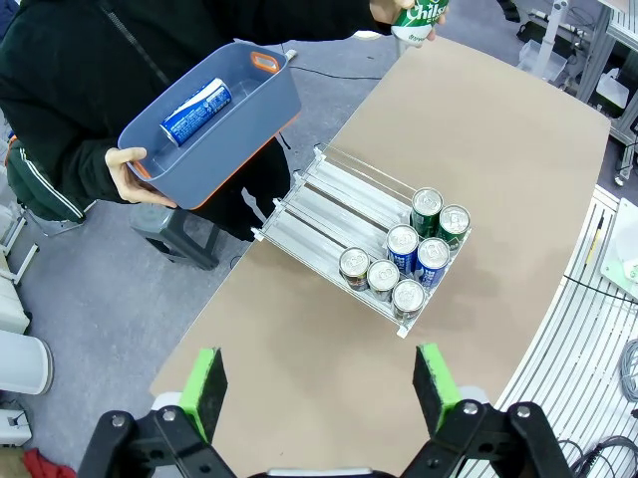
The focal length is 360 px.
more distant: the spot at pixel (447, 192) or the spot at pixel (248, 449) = the spot at pixel (447, 192)
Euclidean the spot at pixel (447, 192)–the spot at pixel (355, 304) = 30 centimeters
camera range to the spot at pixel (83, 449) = 153 centimeters
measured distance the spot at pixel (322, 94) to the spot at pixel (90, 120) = 169 centimeters
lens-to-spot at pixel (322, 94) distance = 205 centimeters
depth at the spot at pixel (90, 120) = 57 centimeters
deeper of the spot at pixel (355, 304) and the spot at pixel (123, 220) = the spot at pixel (123, 220)
